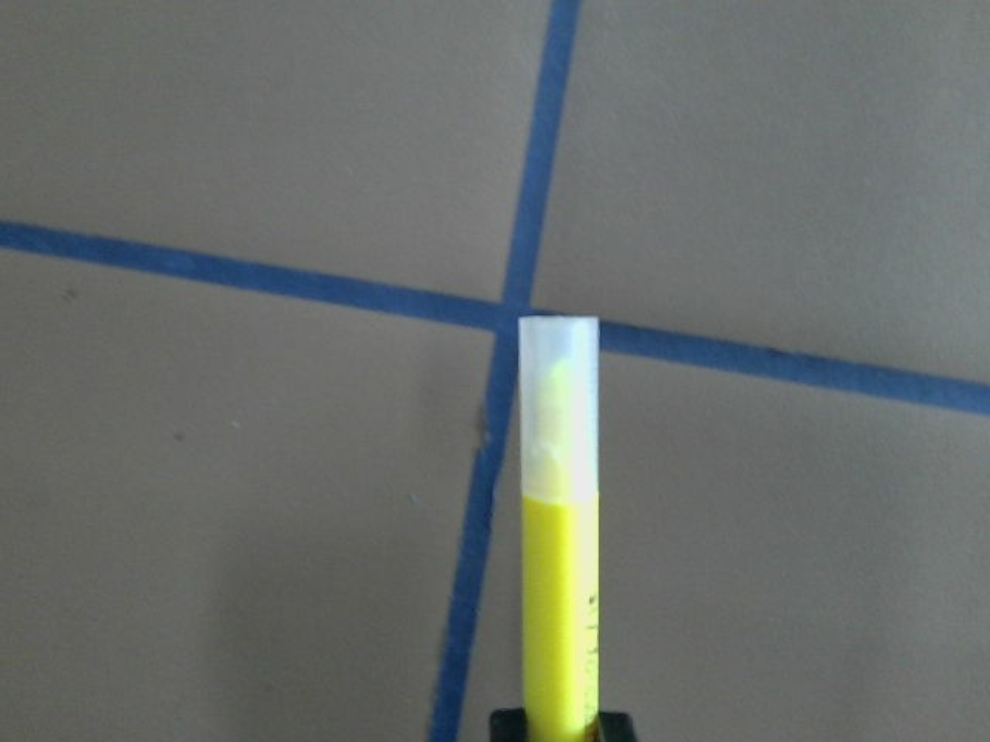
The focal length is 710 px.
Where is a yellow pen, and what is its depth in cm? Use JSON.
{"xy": [559, 588], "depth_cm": 14.8}
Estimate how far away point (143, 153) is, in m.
0.26
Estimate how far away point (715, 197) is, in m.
0.25
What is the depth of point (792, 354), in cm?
24.1
